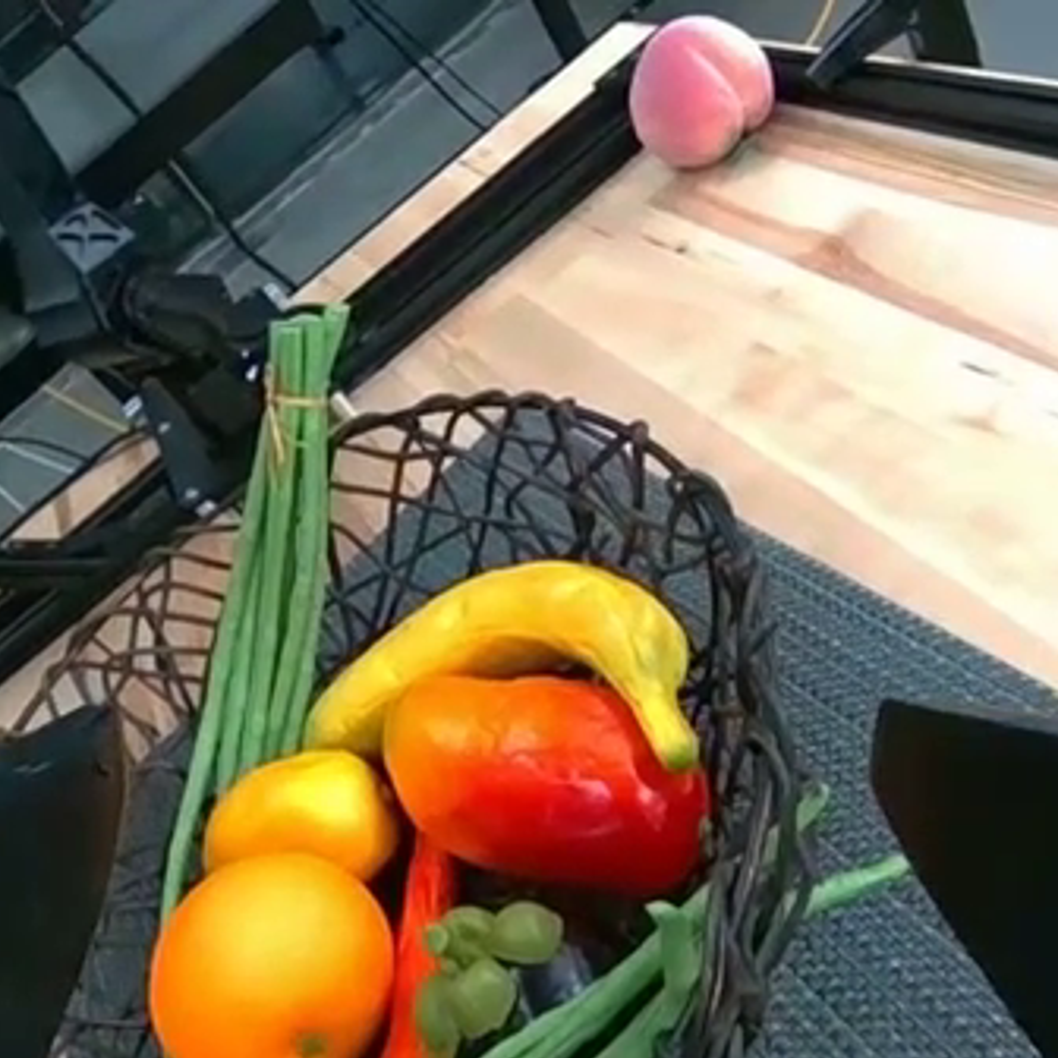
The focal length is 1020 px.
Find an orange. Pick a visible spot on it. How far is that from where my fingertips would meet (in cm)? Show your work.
Where the fingertips would meet: at (507, 737), depth ≈ 10.9 cm
Orange: at (269, 993), depth ≈ 30.6 cm
Forward = object depth − fingertip depth = 30.6 − 10.9 = 19.7 cm
Right of the fingertips ≈ -5.3 cm
Down from the fingertips ≈ 11.1 cm
Total distance = √(forward² + right² + down²) = √(19.7² + (-5.3)² + 11.1²) = 23.2 cm
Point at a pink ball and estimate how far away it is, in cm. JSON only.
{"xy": [700, 92], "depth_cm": 56.6}
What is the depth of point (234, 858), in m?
0.365
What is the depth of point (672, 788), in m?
0.304
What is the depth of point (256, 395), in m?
0.642
